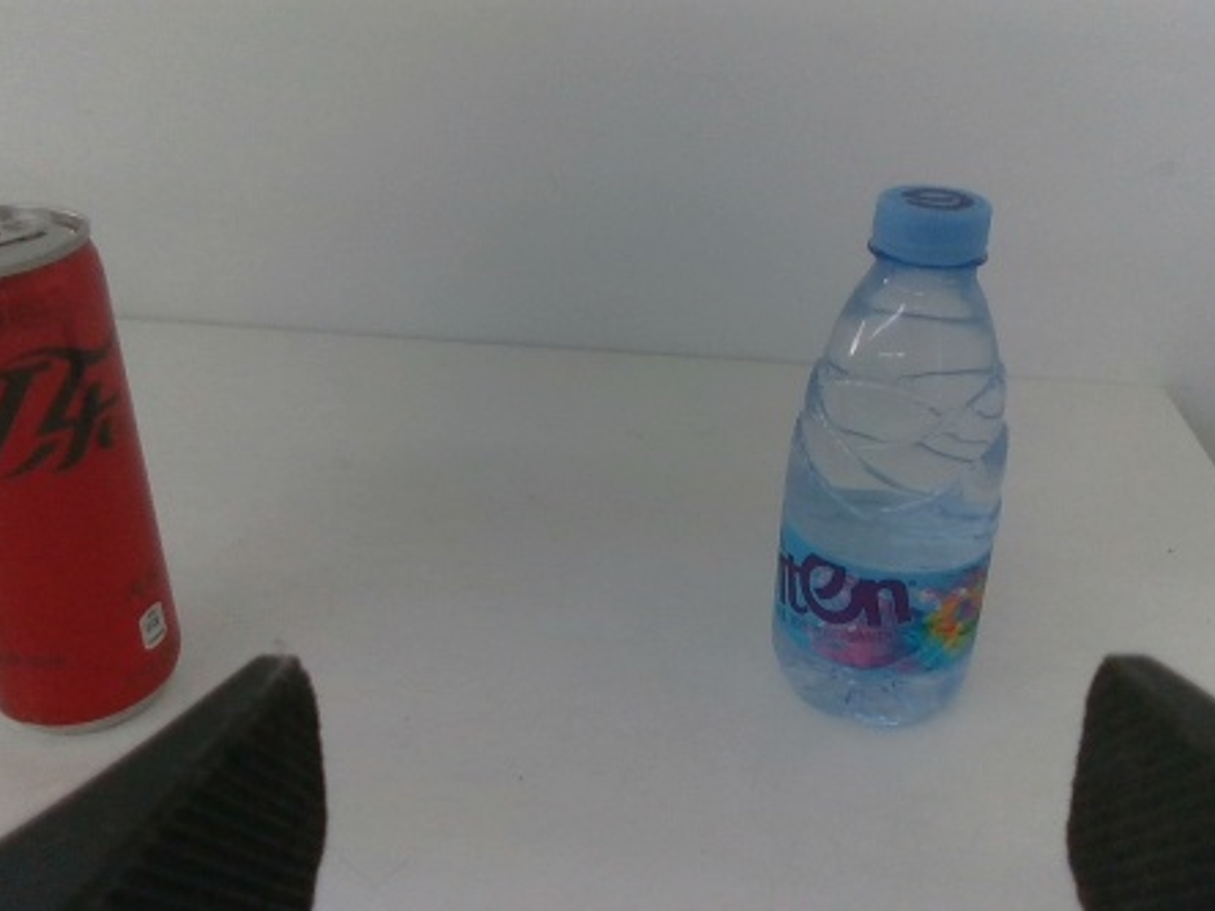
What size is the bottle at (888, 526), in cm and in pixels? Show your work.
Actual span ≈ 16.2 cm
Endpoints: (864, 720), (931, 188)
Span in pixels = √((931 - 864)² + (720 - 188)²) = 536 px
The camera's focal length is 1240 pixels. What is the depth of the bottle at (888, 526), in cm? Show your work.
Distance from the camera = focal length · actual span / span in pixels = 1240 · 16.2 / 536 = 37.5 cm
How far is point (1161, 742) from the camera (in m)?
0.100
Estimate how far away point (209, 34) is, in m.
0.608
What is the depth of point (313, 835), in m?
0.114
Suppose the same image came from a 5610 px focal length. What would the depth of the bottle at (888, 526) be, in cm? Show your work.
Distance from the camera = focal length · actual span / span in pixels = 5610 · 16.2 / 536 = 169.6 cm
